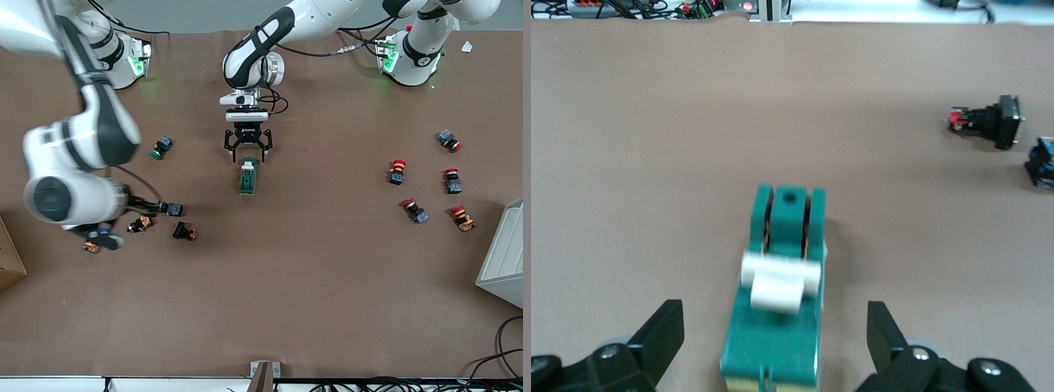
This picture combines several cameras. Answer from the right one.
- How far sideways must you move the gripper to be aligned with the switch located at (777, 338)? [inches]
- right 0.1 in
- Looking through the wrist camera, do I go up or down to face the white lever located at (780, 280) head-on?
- up
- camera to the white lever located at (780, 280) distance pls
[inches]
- 5.9 in
